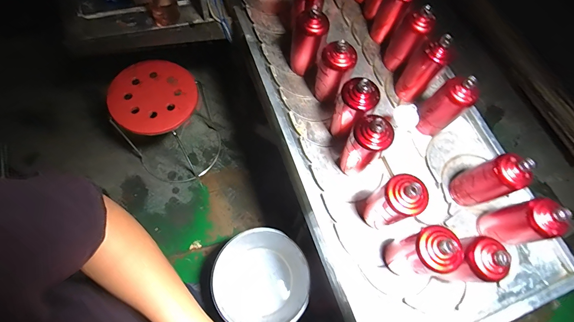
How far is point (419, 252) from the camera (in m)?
0.55
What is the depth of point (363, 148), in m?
0.65
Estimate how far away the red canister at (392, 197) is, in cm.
63.3
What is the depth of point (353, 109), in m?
0.67
